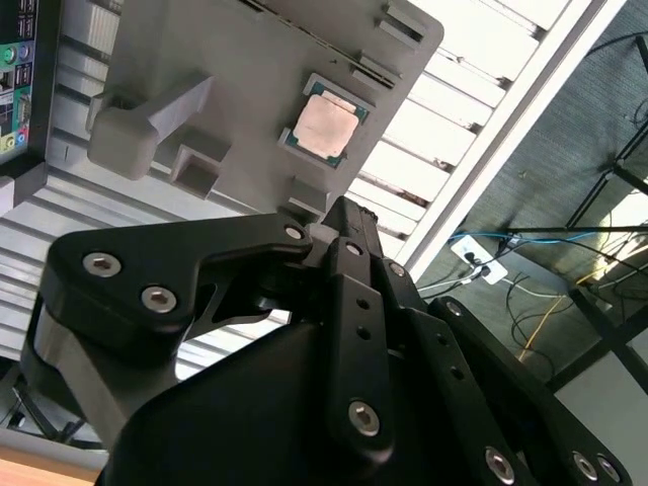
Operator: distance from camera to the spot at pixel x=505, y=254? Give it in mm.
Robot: 1329 millimeters
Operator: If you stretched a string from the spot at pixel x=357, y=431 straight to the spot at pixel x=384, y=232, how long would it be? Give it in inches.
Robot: 13.4 inches
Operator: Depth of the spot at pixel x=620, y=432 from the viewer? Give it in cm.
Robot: 138.0 centimeters
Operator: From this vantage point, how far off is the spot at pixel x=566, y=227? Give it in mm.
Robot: 1174 millimeters
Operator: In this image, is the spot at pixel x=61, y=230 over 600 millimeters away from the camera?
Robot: no
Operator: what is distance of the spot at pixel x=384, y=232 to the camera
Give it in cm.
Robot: 39.7 centimeters
